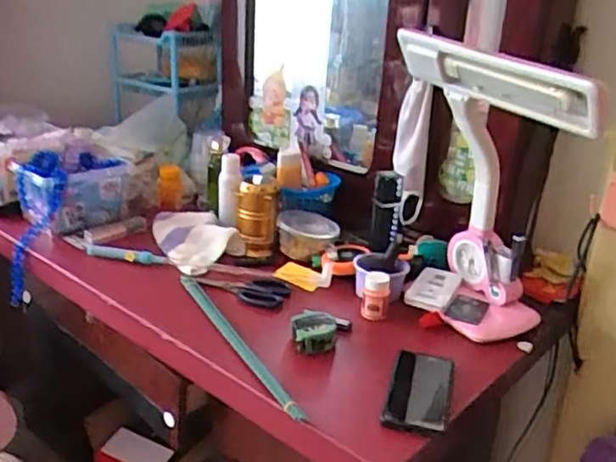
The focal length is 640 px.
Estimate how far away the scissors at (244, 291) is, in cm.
108.0
